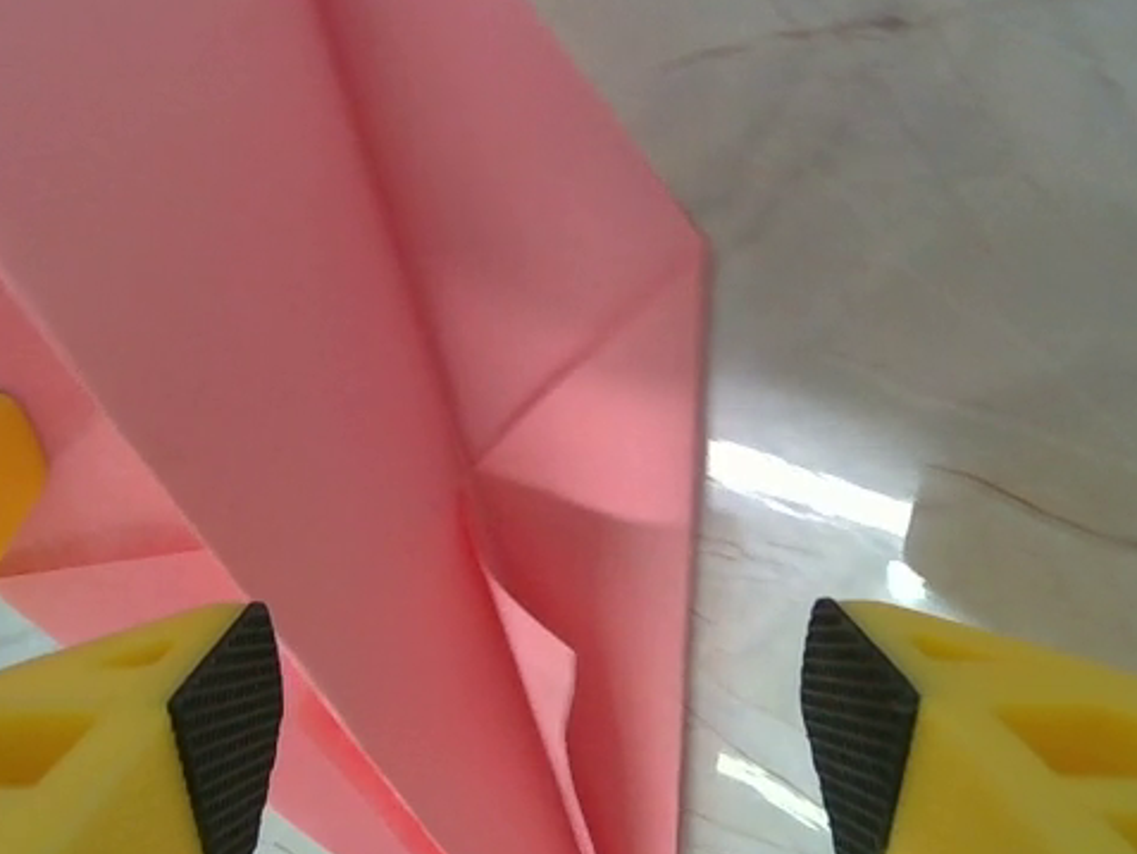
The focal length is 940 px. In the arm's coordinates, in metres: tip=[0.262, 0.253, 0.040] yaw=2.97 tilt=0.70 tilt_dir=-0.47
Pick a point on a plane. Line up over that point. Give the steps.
Plane: pixel (251, 127)
Spot straight below the gripper: (701, 522)
Gap right in the image ≈ -0.056 m
Gap up in the image ≈ 0.047 m
Image right, in the arm's axes = (cos(yaw), sin(yaw)) = (cos(2.97), sin(2.97)) = (-0.985, 0.171)
Image up, in the arm's axes = (-sin(yaw), cos(yaw)) = (-0.171, -0.985)
Move = gap right × image right + gap up × image up = -0.056 × (-0.985, 0.171) + 0.047 × (-0.171, -0.985) = (0.047, -0.056) m
Goal = tip + move = (0.262, 0.253) + (0.047, -0.056) = (0.309, 0.197) m
Length of the move = √(0.047² + (-0.056)²) = 0.073 m
Lined up to begin with (within 0.02 m)? 0.073 ≥ 0.02, so no
